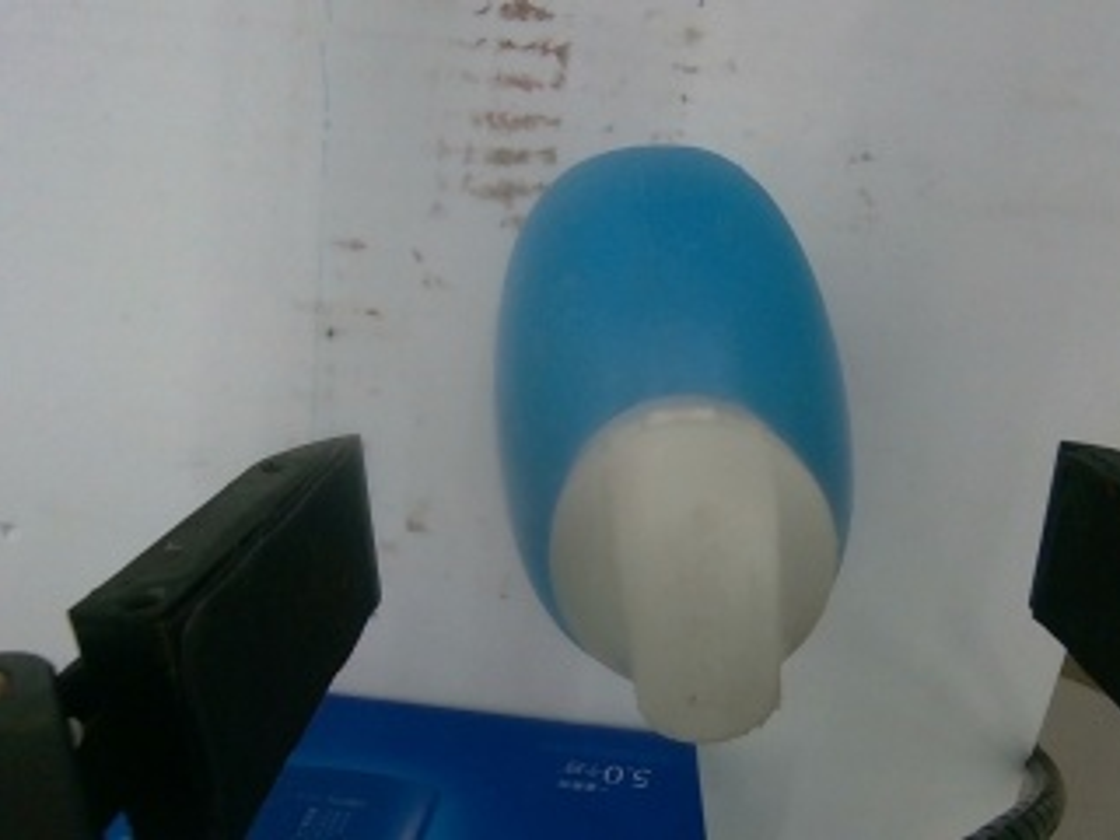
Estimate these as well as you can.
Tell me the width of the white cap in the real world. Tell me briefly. 32 mm wide.
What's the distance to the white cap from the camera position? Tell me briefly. About 78 mm from the camera.
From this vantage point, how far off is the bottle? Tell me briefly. Estimated at 93 mm.
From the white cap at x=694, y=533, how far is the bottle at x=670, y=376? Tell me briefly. About 22 mm.
